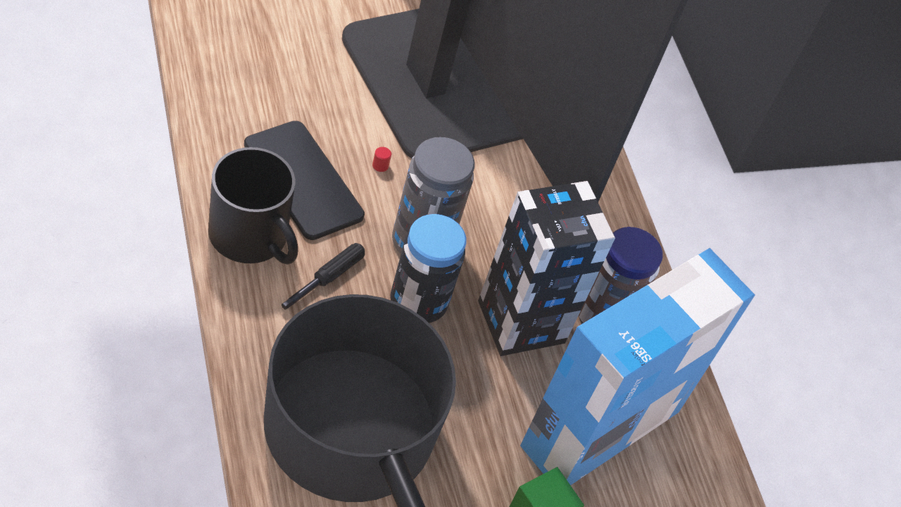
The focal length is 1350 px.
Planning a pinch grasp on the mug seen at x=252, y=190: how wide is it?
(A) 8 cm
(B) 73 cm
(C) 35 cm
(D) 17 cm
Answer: (A)
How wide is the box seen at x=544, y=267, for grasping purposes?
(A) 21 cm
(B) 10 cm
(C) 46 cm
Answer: (B)
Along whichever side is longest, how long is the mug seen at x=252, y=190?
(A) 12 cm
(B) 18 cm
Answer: (A)
